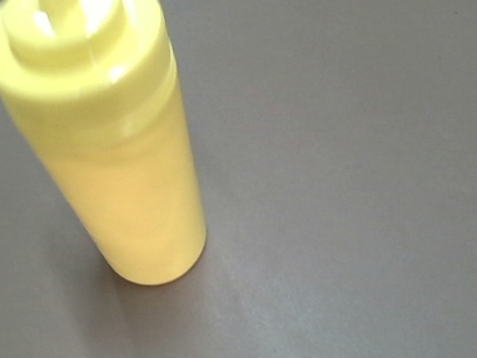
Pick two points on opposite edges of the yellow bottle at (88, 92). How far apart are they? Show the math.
Physical size ≈ 5.9 cm
Edges: (2, 99), (179, 86)
Apparent size = sqrt((179 - 2)^2 + (99 - 86)^2) = 177 px
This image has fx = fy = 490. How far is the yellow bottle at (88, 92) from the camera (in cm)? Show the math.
Distance = focal length * physical size / apparent size = 490 * 5.9 / 177 = 16.3 cm
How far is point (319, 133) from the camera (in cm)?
32.3
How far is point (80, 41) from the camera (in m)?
0.140
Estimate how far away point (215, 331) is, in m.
0.268
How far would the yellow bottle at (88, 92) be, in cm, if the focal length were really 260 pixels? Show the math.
Distance = focal length * physical size / apparent size = 260 * 5.9 / 177 = 8.7 cm
